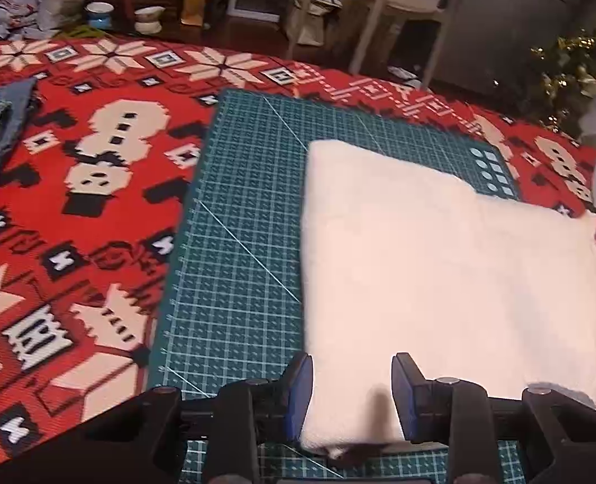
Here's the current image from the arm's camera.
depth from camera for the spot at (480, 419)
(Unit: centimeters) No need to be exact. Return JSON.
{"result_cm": 8}
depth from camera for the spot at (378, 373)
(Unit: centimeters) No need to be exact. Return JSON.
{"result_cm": 20}
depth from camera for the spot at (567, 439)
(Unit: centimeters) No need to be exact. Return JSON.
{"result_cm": 6}
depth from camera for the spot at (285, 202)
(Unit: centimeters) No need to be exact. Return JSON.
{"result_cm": 30}
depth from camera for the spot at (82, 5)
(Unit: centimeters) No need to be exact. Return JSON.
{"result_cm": 151}
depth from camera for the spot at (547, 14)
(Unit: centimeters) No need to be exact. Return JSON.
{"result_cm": 138}
